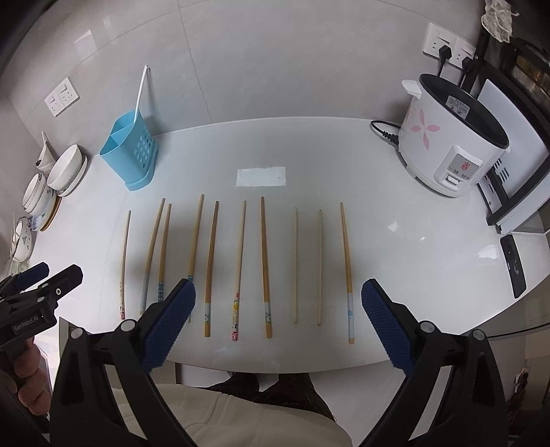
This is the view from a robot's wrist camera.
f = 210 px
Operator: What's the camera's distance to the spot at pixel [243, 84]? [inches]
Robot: 16.0 in
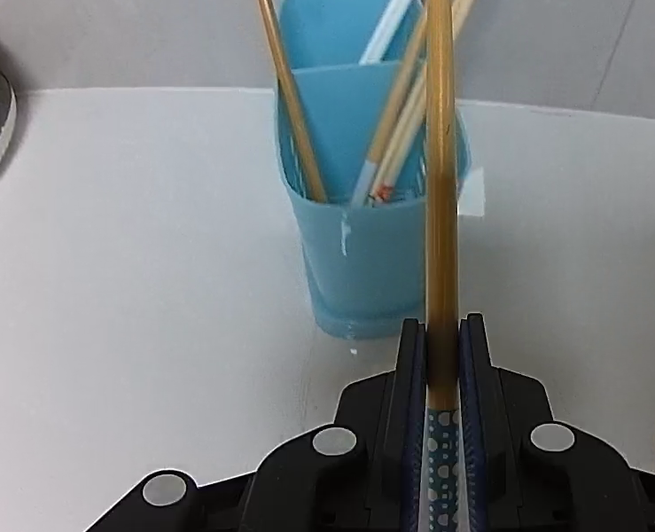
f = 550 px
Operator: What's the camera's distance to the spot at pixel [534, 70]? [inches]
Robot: 14.4 in
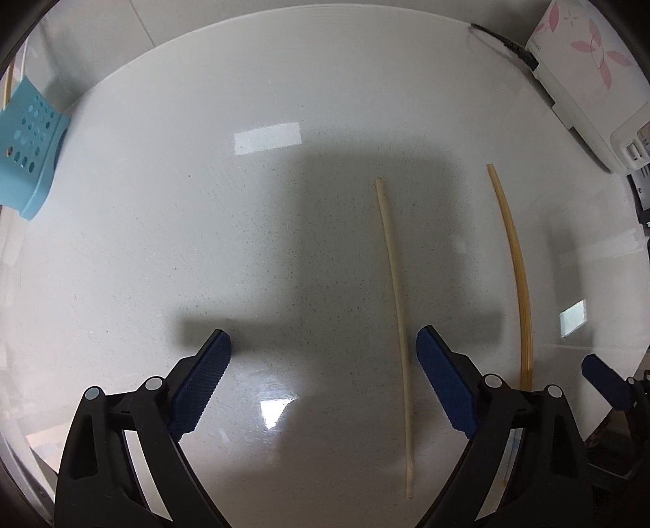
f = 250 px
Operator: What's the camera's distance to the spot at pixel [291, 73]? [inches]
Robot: 5.8 in
